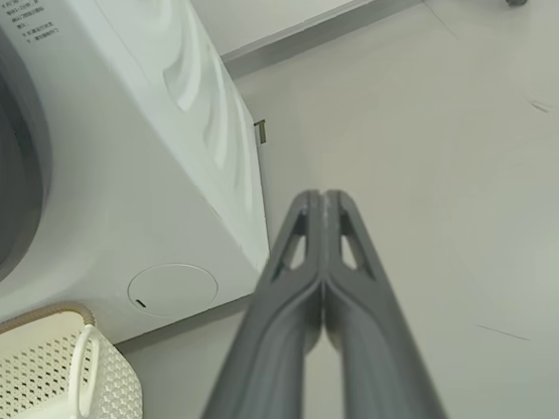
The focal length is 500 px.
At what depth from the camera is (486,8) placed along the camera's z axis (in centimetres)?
104.8

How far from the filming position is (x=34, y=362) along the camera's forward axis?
2.202ft

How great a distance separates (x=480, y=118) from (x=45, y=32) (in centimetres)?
66.0

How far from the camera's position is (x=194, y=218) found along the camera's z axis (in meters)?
0.58

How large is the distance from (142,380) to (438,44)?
854mm

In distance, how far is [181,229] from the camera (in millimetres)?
588

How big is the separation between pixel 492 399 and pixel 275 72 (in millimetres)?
943

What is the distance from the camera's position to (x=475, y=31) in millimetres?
994

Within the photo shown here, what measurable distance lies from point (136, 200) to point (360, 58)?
733mm

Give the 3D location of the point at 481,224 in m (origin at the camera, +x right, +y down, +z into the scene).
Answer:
(0.277, 0.019, 0.655)

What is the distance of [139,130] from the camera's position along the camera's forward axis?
49.8cm

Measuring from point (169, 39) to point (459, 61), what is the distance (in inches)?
22.72

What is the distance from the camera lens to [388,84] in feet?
3.24

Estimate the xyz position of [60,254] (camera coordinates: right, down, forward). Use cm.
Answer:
(-25.4, 5.2, 58.6)

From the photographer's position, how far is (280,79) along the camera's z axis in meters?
1.20

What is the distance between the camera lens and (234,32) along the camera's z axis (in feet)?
3.69

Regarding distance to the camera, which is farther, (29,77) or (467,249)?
(467,249)

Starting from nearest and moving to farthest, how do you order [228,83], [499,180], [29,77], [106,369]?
[29,77] → [106,369] → [499,180] → [228,83]

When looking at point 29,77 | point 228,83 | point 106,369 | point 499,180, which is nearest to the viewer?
point 29,77

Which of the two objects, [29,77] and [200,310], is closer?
[29,77]

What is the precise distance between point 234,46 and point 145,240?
0.70m

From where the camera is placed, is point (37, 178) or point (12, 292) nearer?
point (37, 178)

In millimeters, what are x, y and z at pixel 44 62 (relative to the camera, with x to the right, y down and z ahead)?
(-209, -131, 443)
